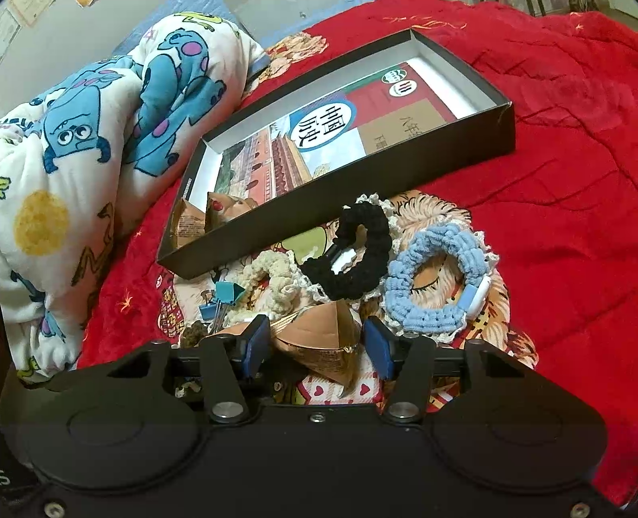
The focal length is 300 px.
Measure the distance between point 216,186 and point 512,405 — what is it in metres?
0.354

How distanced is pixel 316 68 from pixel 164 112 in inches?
10.49

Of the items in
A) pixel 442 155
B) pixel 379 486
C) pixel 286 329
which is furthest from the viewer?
pixel 442 155

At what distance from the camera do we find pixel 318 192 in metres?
0.200

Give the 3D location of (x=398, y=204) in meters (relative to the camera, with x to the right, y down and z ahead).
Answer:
(0.055, -0.037, 0.197)

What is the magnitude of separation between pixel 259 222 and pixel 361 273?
0.314 ft

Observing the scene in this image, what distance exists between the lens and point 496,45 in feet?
0.742

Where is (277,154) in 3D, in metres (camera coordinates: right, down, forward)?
(-0.044, -0.112, 0.306)

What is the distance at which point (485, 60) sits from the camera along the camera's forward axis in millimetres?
224

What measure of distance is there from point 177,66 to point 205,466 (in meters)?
0.522

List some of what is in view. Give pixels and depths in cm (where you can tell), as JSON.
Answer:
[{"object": "black box", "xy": [302, 222], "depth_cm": 22.2}, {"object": "folded cartoon-print quilt", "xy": [78, 158], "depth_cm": 29.8}, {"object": "black scrunchie", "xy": [359, 254]}]

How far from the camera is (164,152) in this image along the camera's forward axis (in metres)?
0.412

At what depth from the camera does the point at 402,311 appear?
148mm

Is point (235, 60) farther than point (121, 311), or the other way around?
point (235, 60)

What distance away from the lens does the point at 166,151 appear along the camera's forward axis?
41.3cm

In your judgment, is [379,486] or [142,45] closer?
[379,486]

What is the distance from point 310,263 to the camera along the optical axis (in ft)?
0.535

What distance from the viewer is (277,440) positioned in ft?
0.159
